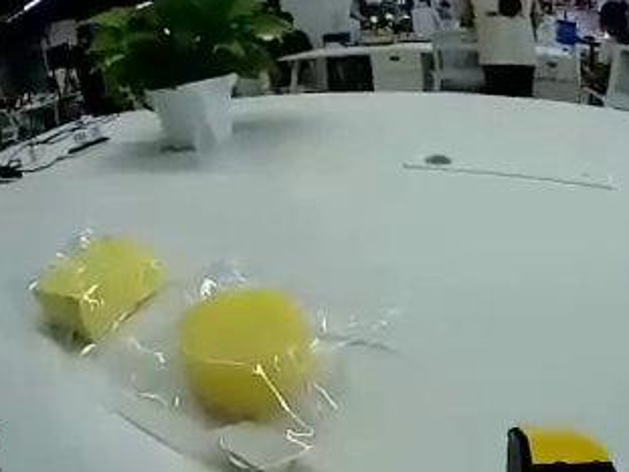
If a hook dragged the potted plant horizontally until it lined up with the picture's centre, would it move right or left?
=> right
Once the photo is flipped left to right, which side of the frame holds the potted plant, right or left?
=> right
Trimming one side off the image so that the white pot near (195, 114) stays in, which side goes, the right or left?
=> right
